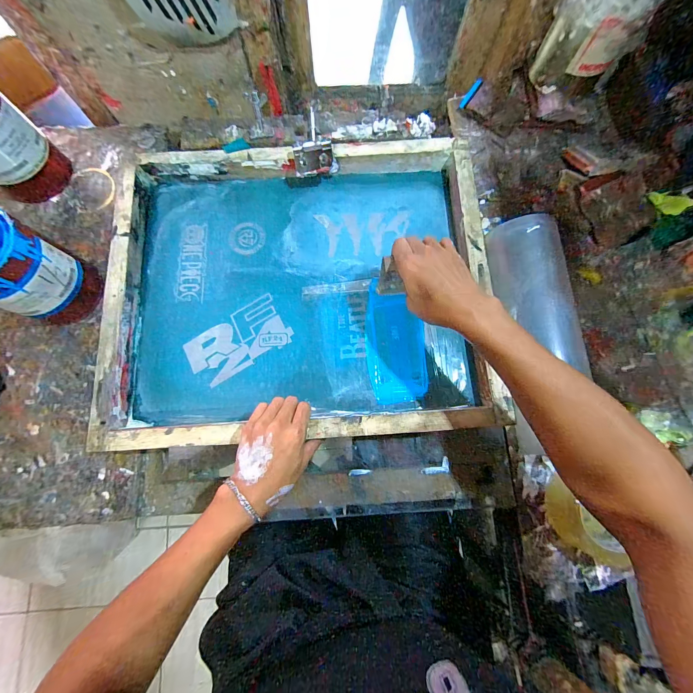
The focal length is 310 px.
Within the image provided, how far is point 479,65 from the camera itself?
25.78 inches

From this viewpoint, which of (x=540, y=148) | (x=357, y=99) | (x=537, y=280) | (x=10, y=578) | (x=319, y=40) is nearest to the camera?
(x=537, y=280)

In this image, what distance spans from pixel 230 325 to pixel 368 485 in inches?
12.16

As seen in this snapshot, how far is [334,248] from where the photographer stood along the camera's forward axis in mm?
498

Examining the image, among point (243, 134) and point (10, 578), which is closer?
point (243, 134)

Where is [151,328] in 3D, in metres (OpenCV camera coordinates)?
(-0.294, -0.027, 0.465)

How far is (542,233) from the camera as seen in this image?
409 millimetres

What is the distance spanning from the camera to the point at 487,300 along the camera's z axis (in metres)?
0.315

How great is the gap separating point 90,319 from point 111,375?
12.6 cm

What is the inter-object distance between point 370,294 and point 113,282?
1.219 ft

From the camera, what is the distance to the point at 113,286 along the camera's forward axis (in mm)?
438

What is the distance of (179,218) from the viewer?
50.5 cm

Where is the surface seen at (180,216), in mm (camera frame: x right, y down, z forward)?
(-272, -213, 505)

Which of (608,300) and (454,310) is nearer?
(454,310)

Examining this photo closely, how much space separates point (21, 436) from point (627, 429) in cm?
71.7

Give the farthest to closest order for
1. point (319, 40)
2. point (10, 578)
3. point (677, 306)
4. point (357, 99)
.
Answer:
point (319, 40)
point (10, 578)
point (357, 99)
point (677, 306)

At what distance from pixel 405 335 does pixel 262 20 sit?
21.25 inches

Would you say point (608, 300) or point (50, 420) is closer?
point (50, 420)

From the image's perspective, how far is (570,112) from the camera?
1.679ft

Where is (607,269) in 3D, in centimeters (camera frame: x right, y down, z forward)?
(42.1, -12.4, 49.7)

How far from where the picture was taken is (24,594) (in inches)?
36.51

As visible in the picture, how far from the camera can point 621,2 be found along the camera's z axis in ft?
1.322

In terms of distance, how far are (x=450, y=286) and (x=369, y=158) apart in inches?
12.06
